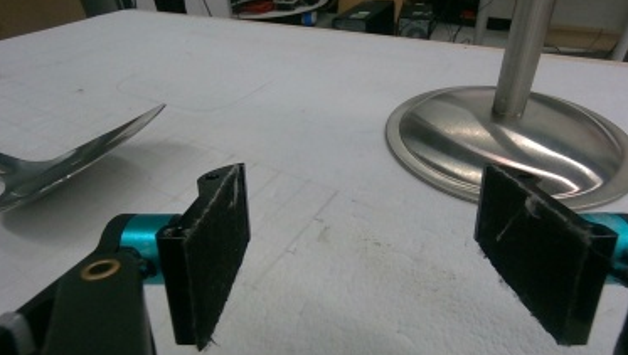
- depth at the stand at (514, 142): 210 mm.
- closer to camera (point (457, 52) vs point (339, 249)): Point (339, 249).
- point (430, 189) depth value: 198 mm.
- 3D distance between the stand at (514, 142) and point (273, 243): 150 mm.
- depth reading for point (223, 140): 256 mm.
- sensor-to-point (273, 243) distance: 176 mm.
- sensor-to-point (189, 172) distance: 228 mm.
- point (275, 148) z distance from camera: 242 mm.
